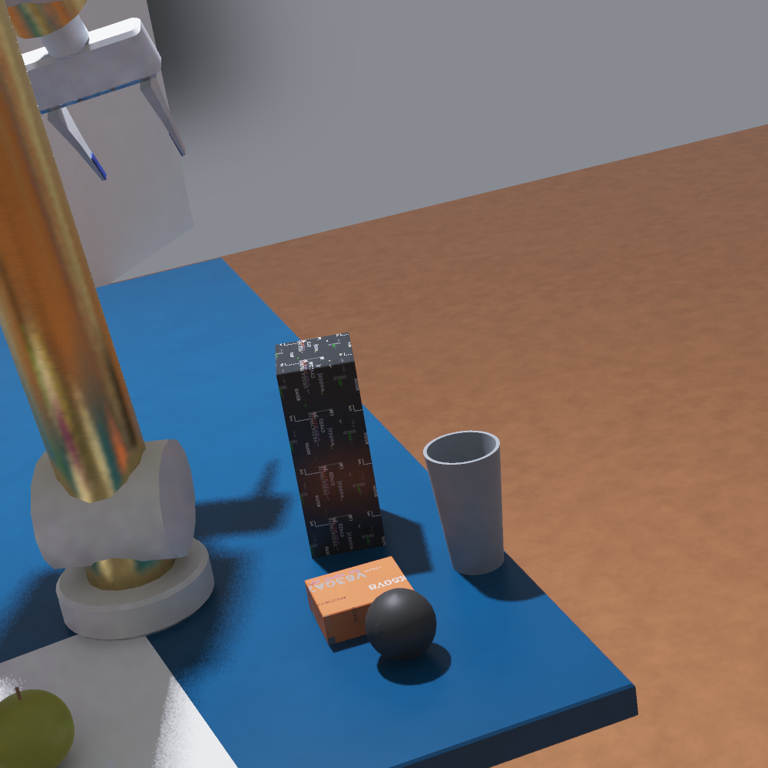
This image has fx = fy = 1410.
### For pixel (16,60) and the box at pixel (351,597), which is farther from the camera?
box at pixel (351,597)

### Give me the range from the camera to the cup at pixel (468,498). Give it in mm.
1189

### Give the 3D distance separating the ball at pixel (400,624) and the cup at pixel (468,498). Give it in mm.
147

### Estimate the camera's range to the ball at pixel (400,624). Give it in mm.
1088

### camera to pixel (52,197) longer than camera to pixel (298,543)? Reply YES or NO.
NO.

